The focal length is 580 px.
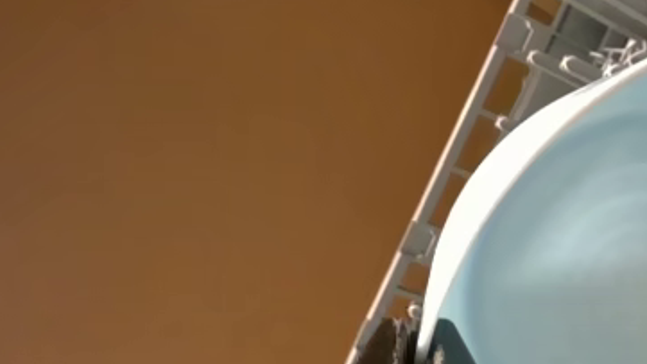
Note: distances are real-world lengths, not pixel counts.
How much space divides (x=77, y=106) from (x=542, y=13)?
45.3 cm

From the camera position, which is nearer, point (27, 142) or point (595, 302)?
point (595, 302)

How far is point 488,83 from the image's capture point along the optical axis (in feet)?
1.456

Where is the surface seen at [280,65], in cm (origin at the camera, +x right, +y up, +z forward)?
(-4.3, 12.1, 61.3)

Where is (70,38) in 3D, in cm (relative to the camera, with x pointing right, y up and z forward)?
(-24.2, 14.1, 60.3)

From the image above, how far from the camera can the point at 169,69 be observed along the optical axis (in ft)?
2.004

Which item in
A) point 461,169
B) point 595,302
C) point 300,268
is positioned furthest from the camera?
point 300,268

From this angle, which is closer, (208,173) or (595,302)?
(595,302)

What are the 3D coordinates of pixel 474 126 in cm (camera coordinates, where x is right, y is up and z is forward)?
(12.1, 4.5, 45.5)

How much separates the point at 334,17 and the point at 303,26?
0.108ft

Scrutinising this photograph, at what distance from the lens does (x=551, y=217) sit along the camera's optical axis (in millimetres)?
123

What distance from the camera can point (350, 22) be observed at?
606 mm

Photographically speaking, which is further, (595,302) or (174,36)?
(174,36)

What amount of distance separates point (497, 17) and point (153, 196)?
0.411 m

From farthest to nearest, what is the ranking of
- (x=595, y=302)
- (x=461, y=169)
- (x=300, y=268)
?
(x=300, y=268) > (x=461, y=169) > (x=595, y=302)

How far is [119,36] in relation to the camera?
1.980 ft

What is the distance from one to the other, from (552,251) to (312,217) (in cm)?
52.3

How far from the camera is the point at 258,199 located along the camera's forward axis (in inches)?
25.21

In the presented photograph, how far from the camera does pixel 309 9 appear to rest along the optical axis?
603mm

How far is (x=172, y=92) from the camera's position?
61.5 cm

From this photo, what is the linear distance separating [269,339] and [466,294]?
57.4 centimetres

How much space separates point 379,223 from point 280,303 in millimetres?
139

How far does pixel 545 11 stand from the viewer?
434mm
